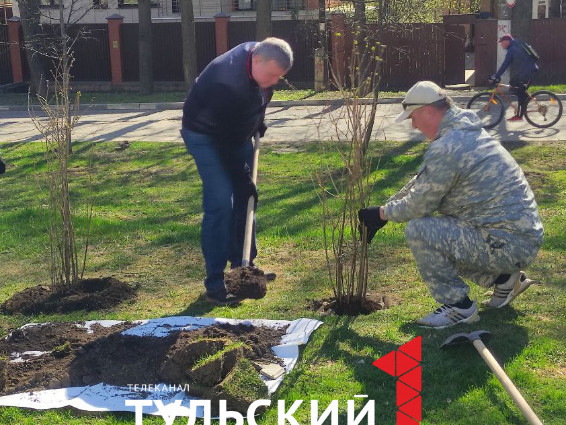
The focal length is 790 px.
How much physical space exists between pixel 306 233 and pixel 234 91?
2.21 meters

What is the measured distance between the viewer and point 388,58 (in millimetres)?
20340

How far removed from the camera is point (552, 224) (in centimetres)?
701

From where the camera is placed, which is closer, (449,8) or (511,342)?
(511,342)

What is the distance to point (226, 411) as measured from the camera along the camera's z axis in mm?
3934

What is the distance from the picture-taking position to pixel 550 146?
35.9ft

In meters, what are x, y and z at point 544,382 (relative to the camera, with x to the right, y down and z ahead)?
(1.33, 0.86, 4.12)

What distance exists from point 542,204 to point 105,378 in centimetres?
500

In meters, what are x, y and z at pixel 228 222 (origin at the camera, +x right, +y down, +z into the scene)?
(-0.38, 0.07, 5.52)

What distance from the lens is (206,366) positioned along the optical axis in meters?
4.06

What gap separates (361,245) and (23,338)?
2.21 m

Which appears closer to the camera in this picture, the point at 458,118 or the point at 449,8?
the point at 458,118

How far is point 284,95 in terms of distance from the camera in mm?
19876

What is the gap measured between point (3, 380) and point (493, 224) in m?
2.88

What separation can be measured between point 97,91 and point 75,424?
69.2ft

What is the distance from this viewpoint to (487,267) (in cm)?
471

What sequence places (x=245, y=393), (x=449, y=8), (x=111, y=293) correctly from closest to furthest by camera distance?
(x=245, y=393), (x=111, y=293), (x=449, y=8)

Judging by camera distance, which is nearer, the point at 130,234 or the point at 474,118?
the point at 474,118

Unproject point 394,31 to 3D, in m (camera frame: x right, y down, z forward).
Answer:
(2.74, -4.46, 19.58)

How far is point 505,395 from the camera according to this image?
4.01m

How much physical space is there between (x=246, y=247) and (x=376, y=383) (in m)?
1.97

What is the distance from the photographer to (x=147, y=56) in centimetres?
2184

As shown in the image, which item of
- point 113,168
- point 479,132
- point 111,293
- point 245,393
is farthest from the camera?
point 113,168
